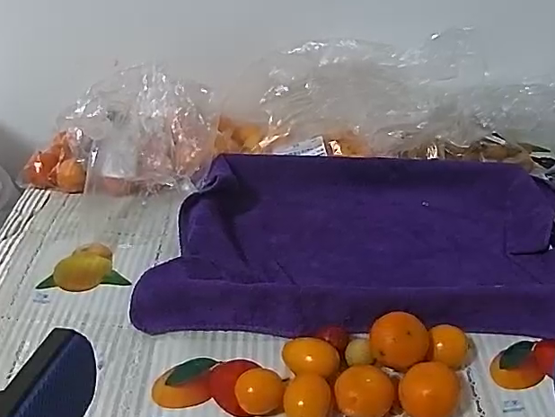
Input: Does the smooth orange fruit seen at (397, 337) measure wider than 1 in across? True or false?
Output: True.
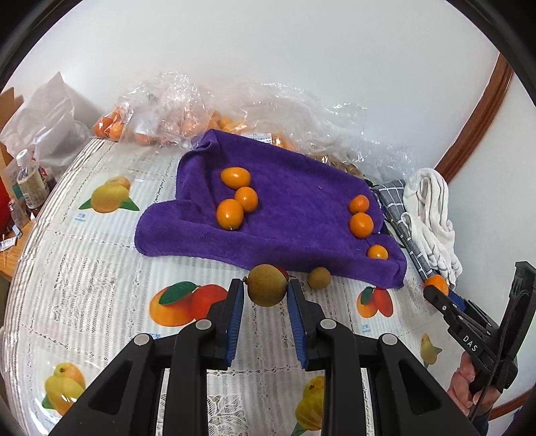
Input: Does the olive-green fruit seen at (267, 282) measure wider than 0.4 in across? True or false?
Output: True.
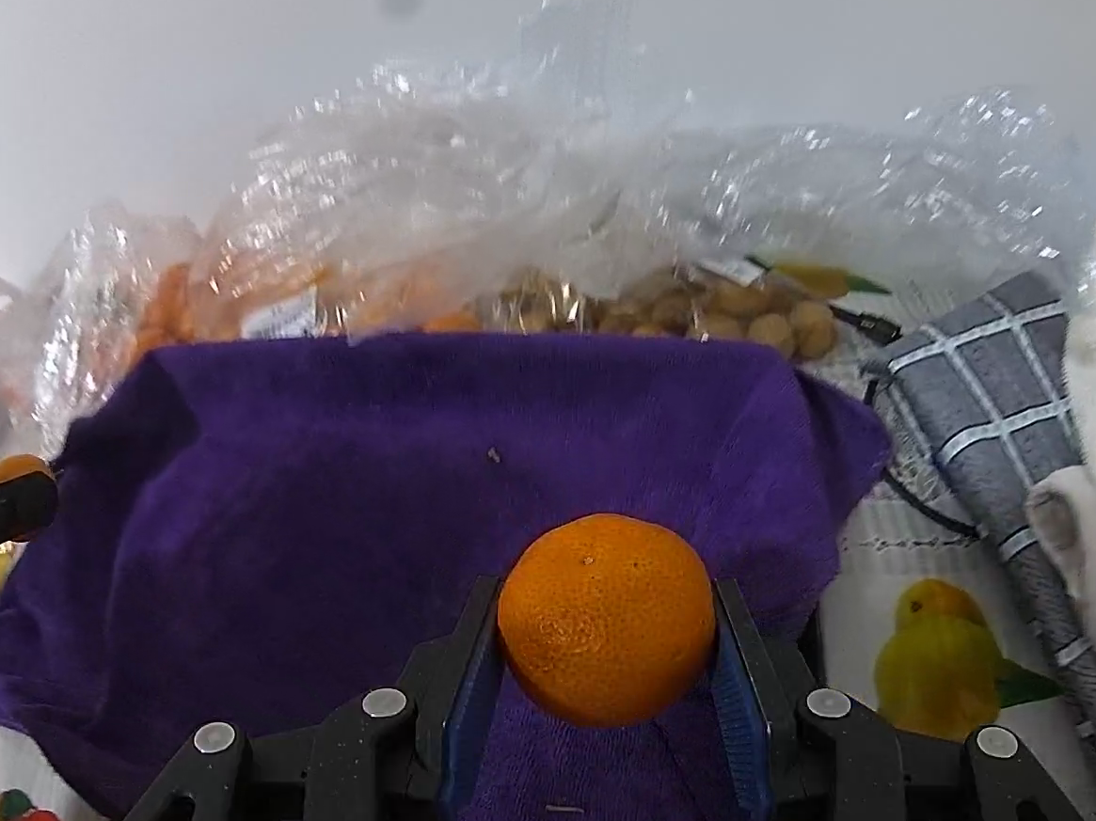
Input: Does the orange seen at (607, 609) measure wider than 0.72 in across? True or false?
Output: True.
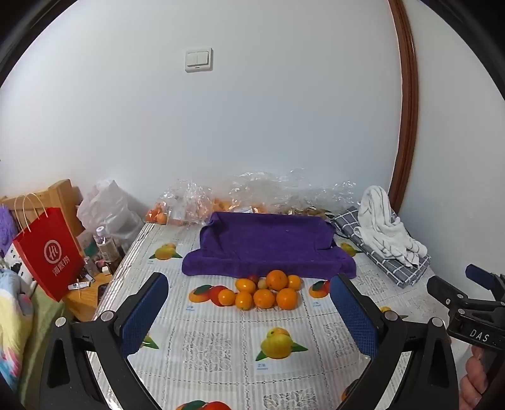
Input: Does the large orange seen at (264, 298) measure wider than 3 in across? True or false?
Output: False.
